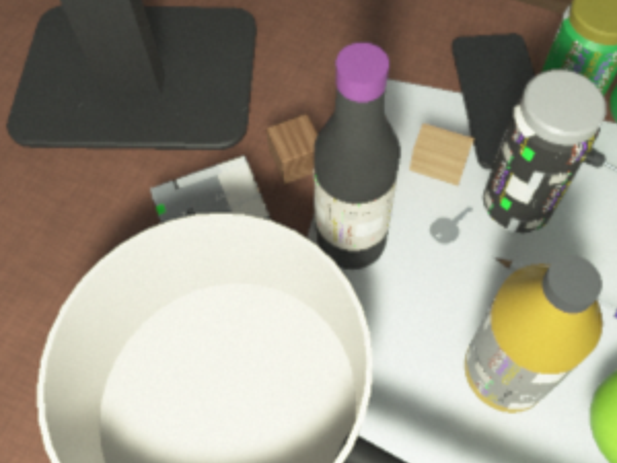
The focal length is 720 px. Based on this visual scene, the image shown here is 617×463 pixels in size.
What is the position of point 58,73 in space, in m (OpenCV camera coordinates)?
(-0.238, -0.152, 0.683)

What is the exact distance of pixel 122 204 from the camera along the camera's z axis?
630 mm

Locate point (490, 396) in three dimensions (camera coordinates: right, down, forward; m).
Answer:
(0.131, 0.117, 0.524)

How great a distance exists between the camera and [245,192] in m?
0.598

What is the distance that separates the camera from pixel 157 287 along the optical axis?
0.551 meters

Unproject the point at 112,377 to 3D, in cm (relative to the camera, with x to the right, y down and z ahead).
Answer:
(-14.7, 10.8, 55.9)

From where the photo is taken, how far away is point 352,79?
0.395 m

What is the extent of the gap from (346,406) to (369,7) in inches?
15.97

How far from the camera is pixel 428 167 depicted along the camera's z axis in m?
0.618

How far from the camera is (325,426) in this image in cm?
53.9

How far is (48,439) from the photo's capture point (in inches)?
16.99

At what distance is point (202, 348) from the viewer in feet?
1.859

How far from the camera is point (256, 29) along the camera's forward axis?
0.704 meters
